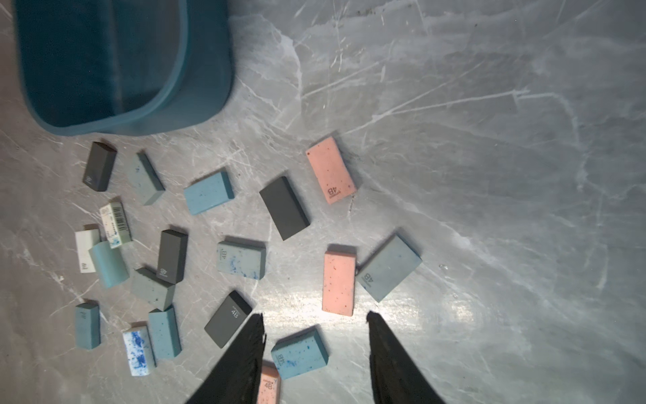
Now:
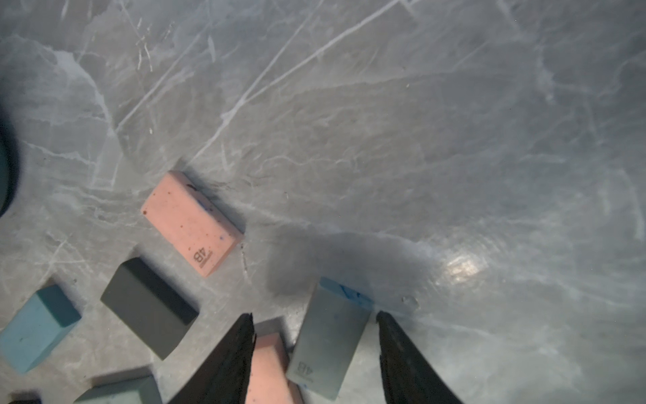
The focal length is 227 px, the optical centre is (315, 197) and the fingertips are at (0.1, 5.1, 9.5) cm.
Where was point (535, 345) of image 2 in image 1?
[509, 323]
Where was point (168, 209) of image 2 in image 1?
[323, 157]
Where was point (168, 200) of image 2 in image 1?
[325, 152]
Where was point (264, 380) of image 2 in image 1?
[341, 275]
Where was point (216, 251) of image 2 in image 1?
[342, 192]
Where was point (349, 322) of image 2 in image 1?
[406, 263]
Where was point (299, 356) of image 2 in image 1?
[368, 270]
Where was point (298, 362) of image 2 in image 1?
[366, 272]
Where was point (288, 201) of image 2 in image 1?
[393, 181]
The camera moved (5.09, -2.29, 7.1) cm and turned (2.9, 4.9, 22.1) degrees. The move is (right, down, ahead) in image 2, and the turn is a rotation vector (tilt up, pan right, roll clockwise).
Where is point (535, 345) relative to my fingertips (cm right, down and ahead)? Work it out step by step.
Same point in image 1: (509, 323)
Lens distortion: small
Without the rotation = (509, 323) rotated by (-2.9, -4.9, -22.1) degrees = (514, 253)
Parallax in y = 253 - 345 = -92 px
Pixels from centre = 253 - 197 = 56 px
Depth = (focal length × move down - pixels from centre × move ahead) / parallax = (227 × (-2.29) - 56 × 7.1) / (-92) = (-519.83 - 397.6) / (-92) = -917.43 / (-92) = 10.0 cm
Right of the camera ≈ 9.7 cm
Down from the camera ≈ 6.1 cm
Offset = (right, down, depth) - fingertips = (9.7, 6.1, 10.0) - (0.1, 5.1, 9.5) = (9.6, 1.0, 0.5) cm
Would the fingertips close on that exact spot? no
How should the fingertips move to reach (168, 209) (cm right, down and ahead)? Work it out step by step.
Same point in image 1: (323, 157)
Lens distortion: small
Without the rotation = (323, 157) rotated by (-2.9, -4.9, -22.1) degrees = (291, 172)
Parallax in x = 291 - 168 = 123 px
Pixels from centre = 291 - 315 = -24 px
Depth = (focal length × move right - pixels from centre × move ahead) / parallax = (227 × 5.09 - (-24) × 7.1) / 123 = (1155.43 - (-170.4)) / 123 = 1325.83 / 123 = 10.8 cm
Right of the camera = (x - centre x) × depth / focal length = (168 - 315) × 10.8 / 227 = -7.0 cm
Down from the camera = (y - centre y) × depth / focal length = (209 - 197) × 10.8 / 227 = 0.6 cm
Offset = (right, down, depth) - fingertips = (-7.0, 0.6, 10.8) - (0.1, 5.1, 9.5) = (-7.1, -4.5, 1.3) cm
Would the fingertips close on that exact spot? no
